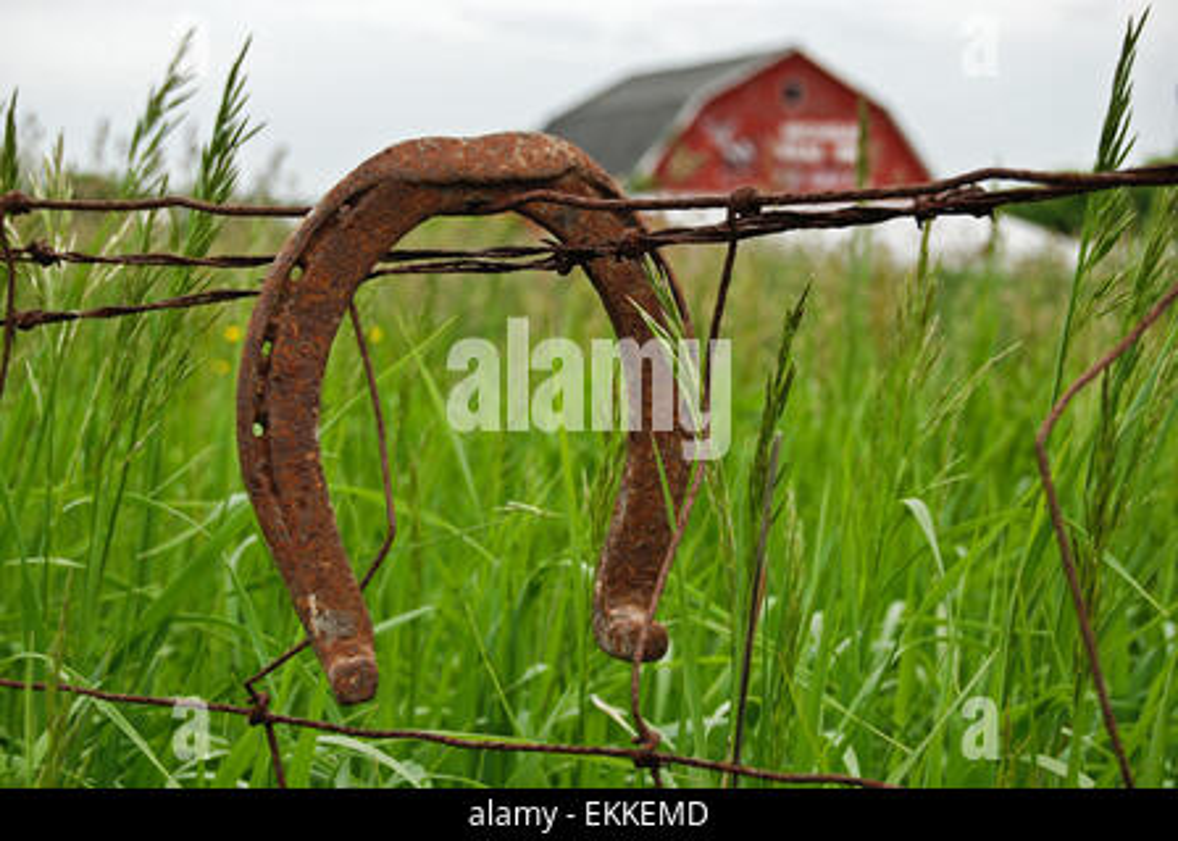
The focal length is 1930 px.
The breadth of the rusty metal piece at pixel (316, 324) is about 121 mm.
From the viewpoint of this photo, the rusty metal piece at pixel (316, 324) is 526 mm away.
